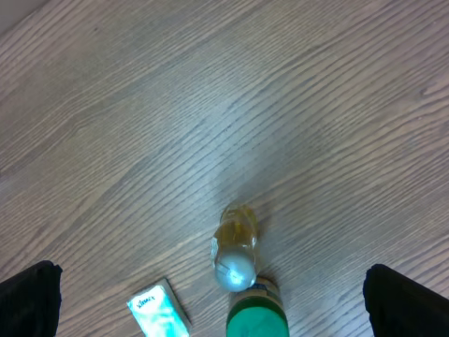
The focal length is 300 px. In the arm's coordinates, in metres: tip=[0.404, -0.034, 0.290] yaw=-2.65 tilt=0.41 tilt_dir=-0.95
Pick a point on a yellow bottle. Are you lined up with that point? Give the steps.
Yellow bottle: at (236, 235)
Spot straight below the gripper: (234, 190)
Error right in the picture: about 0.004 m
Error up in the picture: about -0.029 m
Picture right, in the arm's axes = (cos(yaw), sin(yaw)) = (cos(-2.65), sin(-2.65)) = (-0.882, -0.472)
Picture up, in the arm's axes = (-sin(yaw), cos(yaw)) = (0.472, -0.882)
Move = error right * picture right + error up * picture up = 0.004 * (-0.882, -0.472) + (-0.029) * (0.472, -0.882) = (-0.017, 0.024) m
Goal = tip + move = (0.404, -0.034) + (-0.017, 0.024) = (0.387, -0.010) m
Length of the move = sqrt((-0.017)^2 + 0.024^2) = 0.029 m
Lined up (within 0.02 m)? 0.029 >= 0.02, so no
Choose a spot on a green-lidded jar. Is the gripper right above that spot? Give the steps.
Green-lidded jar: at (256, 318)
Spot straight below the gripper: (234, 190)
Error right in the picture: about 0.025 m
Error up in the picture: about -0.123 m
Picture right, in the arm's axes = (cos(yaw), sin(yaw)) = (cos(-2.65), sin(-2.65)) = (-0.882, -0.472)
Picture up, in the arm's axes = (-sin(yaw), cos(yaw)) = (0.472, -0.882)
Move = error right * picture right + error up * picture up = 0.025 * (-0.882, -0.472) + (-0.123) * (0.472, -0.882) = (-0.080, 0.097) m
Goal = tip + move = (0.404, -0.034) + (-0.080, 0.097) = (0.324, 0.063) m
Length of the move = sqrt((-0.080)^2 + 0.097^2) = 0.126 m
Lined up (within 0.02 m)? 0.126 >= 0.02, so no
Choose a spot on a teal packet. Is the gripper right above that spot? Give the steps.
Teal packet: at (154, 307)
Spot straight below the gripper: (234, 190)
Error right in the picture: about -0.098 m
Error up in the picture: about -0.146 m
Picture right, in the arm's axes = (cos(yaw), sin(yaw)) = (cos(-2.65), sin(-2.65)) = (-0.882, -0.472)
Picture up, in the arm's axes = (-sin(yaw), cos(yaw)) = (0.472, -0.882)
Move = error right * picture right + error up * picture up = -0.098 * (-0.882, -0.472) + (-0.146) * (0.472, -0.882) = (0.018, 0.175) m
Goal = tip + move = (0.404, -0.034) + (0.018, 0.175) = (0.422, 0.141) m
Length of the move = sqrt(0.018^2 + 0.175^2) = 0.176 m
Lined up (within 0.02 m)? 0.176 >= 0.02, so no
